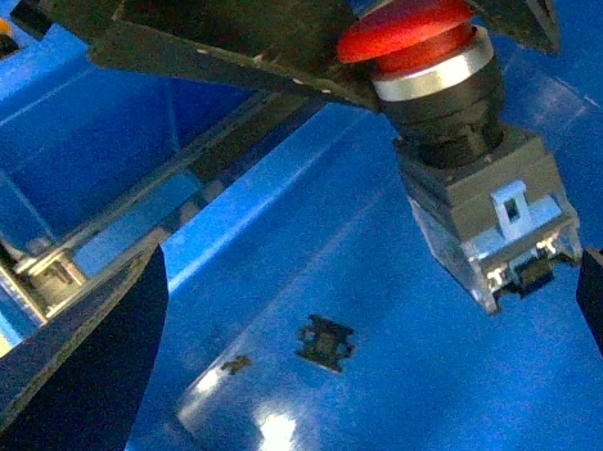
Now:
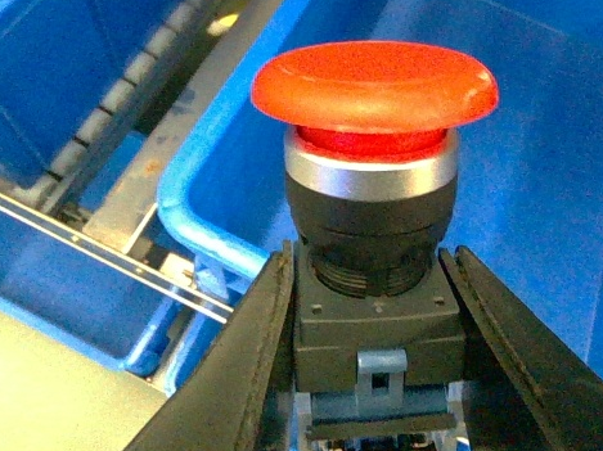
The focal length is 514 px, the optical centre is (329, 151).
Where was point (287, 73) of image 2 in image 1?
moved
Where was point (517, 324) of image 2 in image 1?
on the gripper
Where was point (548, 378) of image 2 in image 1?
on the gripper
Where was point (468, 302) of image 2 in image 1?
on the gripper
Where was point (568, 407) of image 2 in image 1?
on the gripper
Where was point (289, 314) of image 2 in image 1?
on the gripper
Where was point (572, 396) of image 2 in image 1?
on the gripper
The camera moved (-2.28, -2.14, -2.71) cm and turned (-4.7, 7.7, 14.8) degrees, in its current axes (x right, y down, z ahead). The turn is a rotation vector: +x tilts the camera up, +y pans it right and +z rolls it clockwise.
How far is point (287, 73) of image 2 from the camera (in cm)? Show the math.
Match in image 1: it moved, so can't triangulate
Depth by eye ≈ 7.6 cm
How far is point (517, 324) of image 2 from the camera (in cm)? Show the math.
Match in image 1: it moves with the camera, so can't triangulate
Depth by eye ≈ 7.3 cm
